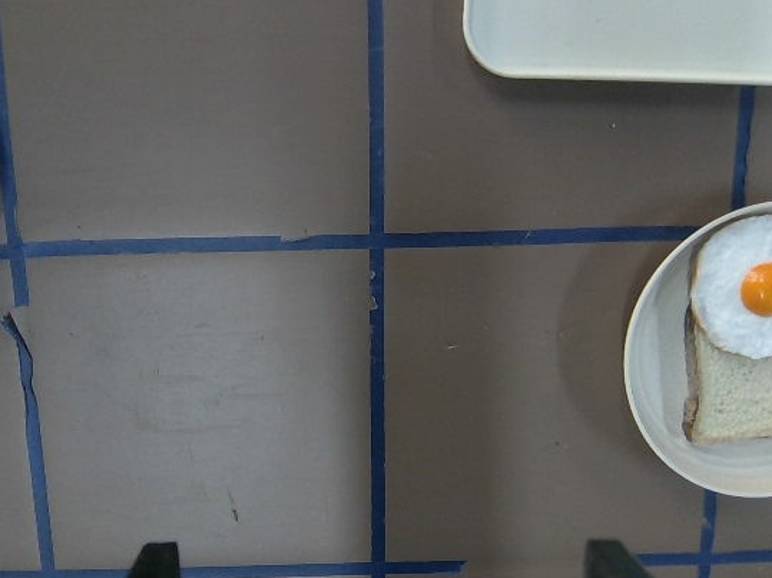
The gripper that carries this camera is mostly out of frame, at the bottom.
claw alignment to the fried egg at (736,278): right: 24.9 centimetres, up: 5.4 centimetres
distance from fingertips to the bread at (732,402): 39.1 centimetres
the fried egg at (736,278) depth: 42.4 centimetres
